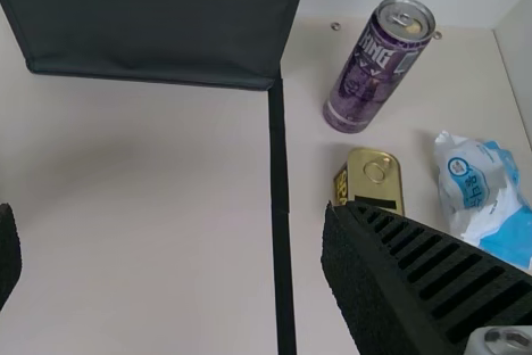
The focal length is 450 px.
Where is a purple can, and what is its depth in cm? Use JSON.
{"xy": [400, 27], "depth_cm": 39.4}
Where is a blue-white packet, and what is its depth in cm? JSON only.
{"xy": [487, 211], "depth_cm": 41.9}
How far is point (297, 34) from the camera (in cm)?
58.0
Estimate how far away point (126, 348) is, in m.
0.40
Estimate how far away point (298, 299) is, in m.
0.43
